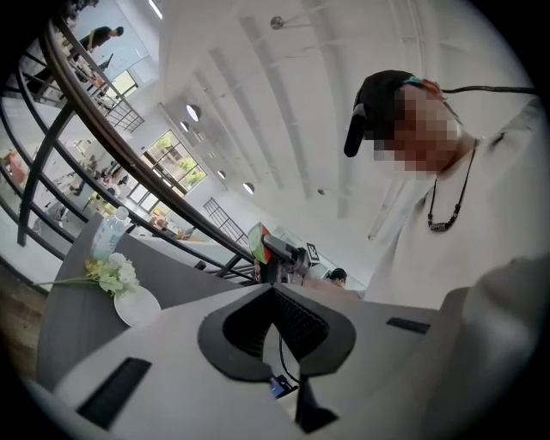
What's the depth to the spot at x=257, y=244? No need to be exact.
around 28 cm
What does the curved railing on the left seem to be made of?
The curved railing seems to be made of dark-painted metal.
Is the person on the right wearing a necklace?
Yes, the person on the right is wearing a dark necklace.
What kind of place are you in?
A large indoor space with a high white ceiling
